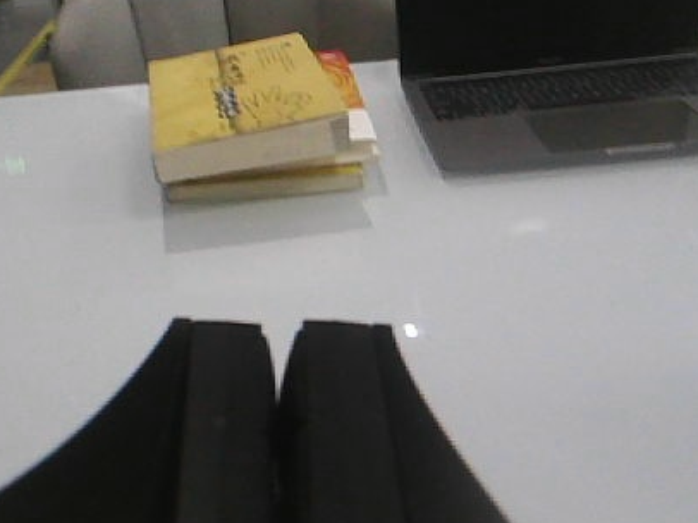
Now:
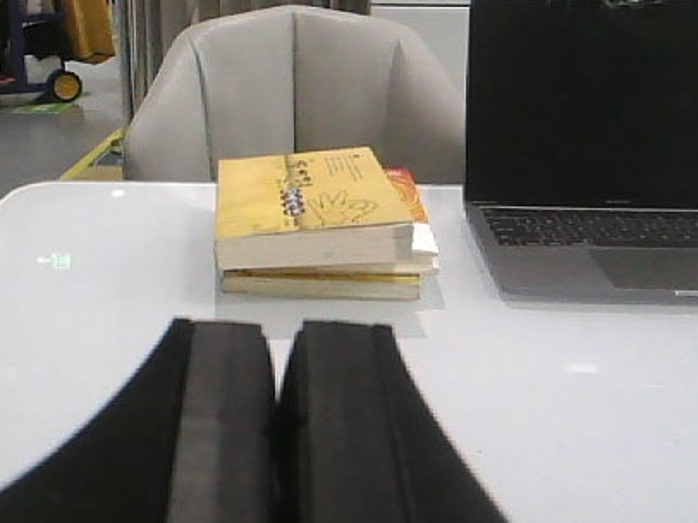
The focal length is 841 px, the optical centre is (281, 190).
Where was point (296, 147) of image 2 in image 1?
[229, 33]
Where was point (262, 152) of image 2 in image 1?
[193, 46]
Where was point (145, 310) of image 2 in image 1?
[93, 231]
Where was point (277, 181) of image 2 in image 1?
[210, 81]
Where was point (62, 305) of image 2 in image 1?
[8, 235]
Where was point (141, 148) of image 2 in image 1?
[70, 52]
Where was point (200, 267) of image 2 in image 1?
[142, 179]
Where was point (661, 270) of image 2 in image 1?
[593, 129]
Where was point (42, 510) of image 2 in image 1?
on the gripper
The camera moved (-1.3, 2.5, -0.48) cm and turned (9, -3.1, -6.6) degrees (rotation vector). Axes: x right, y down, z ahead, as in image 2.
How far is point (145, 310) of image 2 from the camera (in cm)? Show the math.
Match in image 1: (93, 231)
Lens distortion: small
Without the rotation = (93, 231) rotated by (-9, 3.1, 6.6) degrees = (126, 344)
Disparity in y = 344 - 310 = 34 px
Pixels from centre = 344 - 190 = 154 px
Depth = (focal length * move down - pixels from centre * move ahead) / disparity = (841 * 2.5 - 154 * (-0.48)) / 34 = (2102.5 - (-73.92)) / 34 = 2176.42 / 34 = 64.0 cm
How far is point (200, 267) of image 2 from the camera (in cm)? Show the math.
Match in image 1: (142, 179)
Lens distortion: small
Without the rotation = (142, 179) rotated by (-9, 3.1, 6.6) degrees = (182, 298)
Disparity in y = 298 - 267 = 31 px
Pixels from centre = 298 - 190 = 108 px
Depth = (focal length * move down - pixels from centre * move ahead) / disparity = (841 * 2.5 - 108 * (-0.48)) / 31 = (2102.5 - (-51.84)) / 31 = 2154.34 / 31 = 69.5 cm
